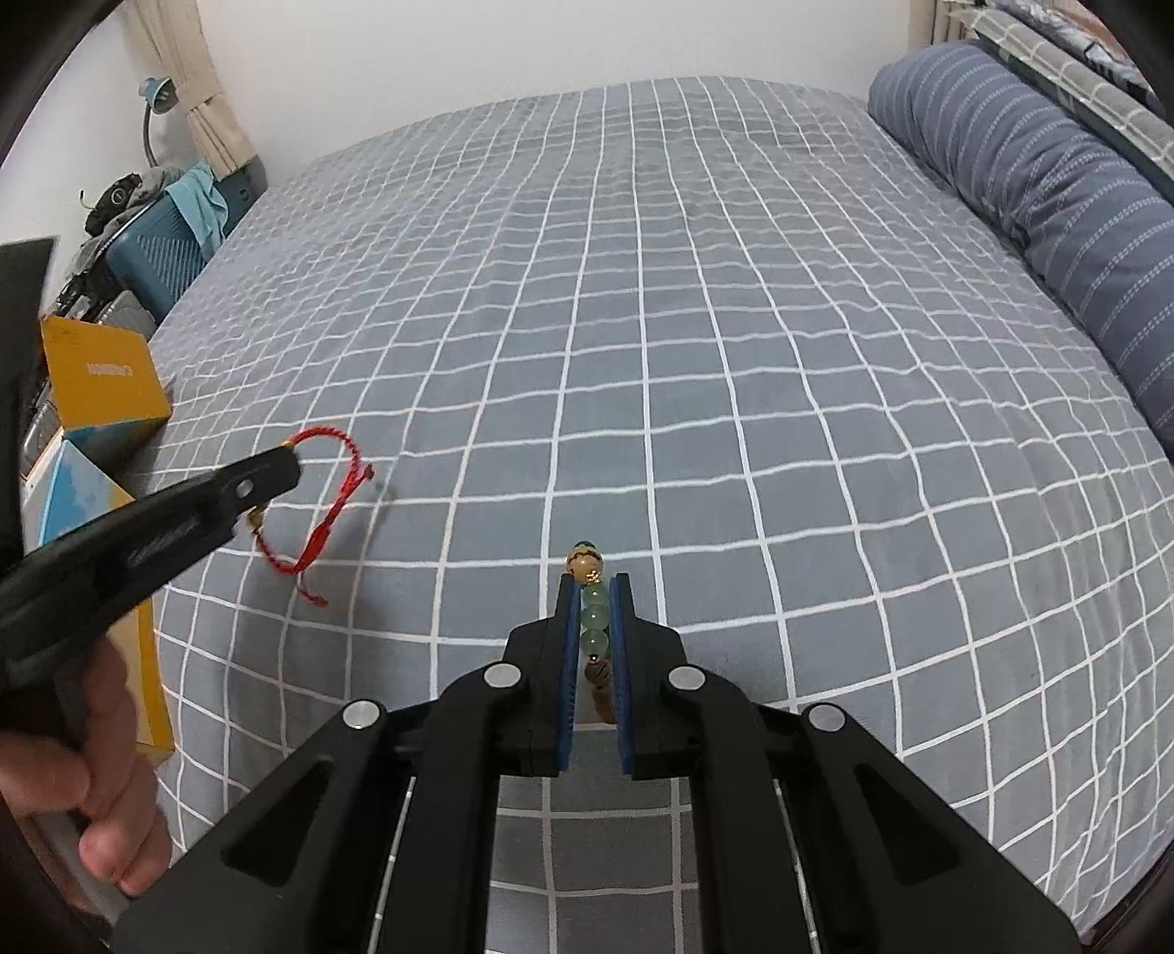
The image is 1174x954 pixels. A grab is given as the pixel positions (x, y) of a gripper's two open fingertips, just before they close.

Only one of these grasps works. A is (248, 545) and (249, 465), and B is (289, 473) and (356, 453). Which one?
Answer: B

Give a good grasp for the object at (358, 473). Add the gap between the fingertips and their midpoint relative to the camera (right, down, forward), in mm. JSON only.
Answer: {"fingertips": [[298, 473], [343, 466]], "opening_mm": 35, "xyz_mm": [-153, -5, 215]}

